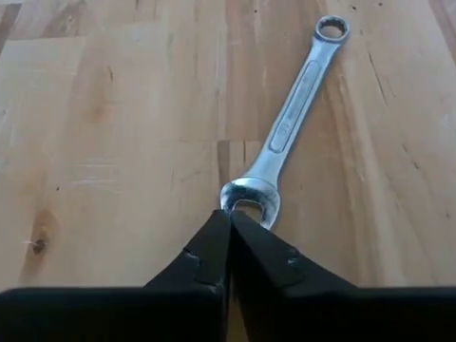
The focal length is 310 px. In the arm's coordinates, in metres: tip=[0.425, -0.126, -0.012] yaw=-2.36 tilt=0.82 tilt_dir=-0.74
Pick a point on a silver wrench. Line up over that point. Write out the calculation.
Silver wrench: at (254, 188)
Going straight down, the gripper lands at: (231, 231)
Gap right in the image ≈ 0.009 m
Gap up in the image ≈ 0.016 m
Image right, in the arm's axes = (cos(yaw), sin(yaw)) = (cos(-2.36), sin(-2.36)) = (-0.710, -0.704)
Image up, in the arm's axes = (-sin(yaw), cos(yaw)) = (0.704, -0.710)
Move = gap right × image right + gap up × image up = 0.009 × (-0.710, -0.704) + 0.016 × (0.704, -0.710) = (0.005, -0.018) m
Target = tip + move = (0.425, -0.126) + (0.005, -0.018) = (0.430, -0.144) m
Distance to move = √(0.005² + (-0.018)²) = 0.019 m
Lined up before the move (within 0.02 m)? 0.019 < 0.02, so yes
